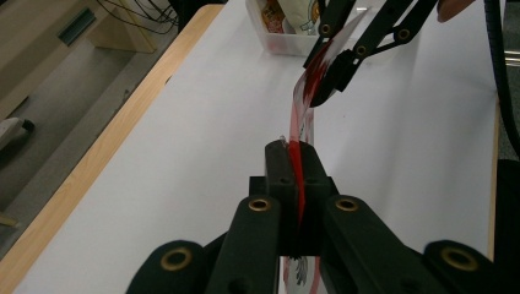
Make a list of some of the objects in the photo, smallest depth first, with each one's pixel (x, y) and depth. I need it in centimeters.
- snack packet: [272, 15]; 41.1 cm
- clear plastic bin: [274, 43]; 43.9 cm

